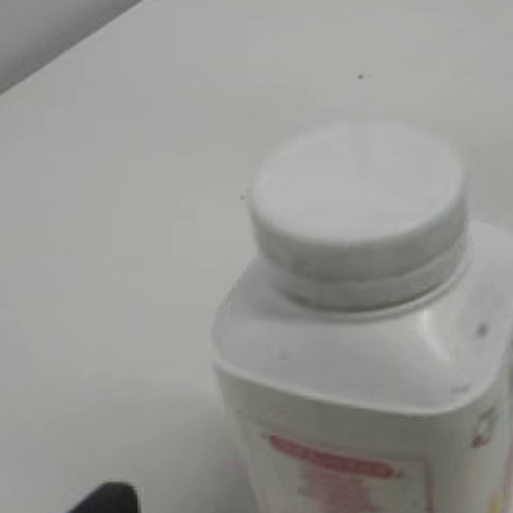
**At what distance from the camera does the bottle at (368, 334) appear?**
Around 5 in

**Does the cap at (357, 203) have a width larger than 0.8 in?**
Yes

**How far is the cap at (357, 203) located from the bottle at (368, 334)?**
Around 1 in

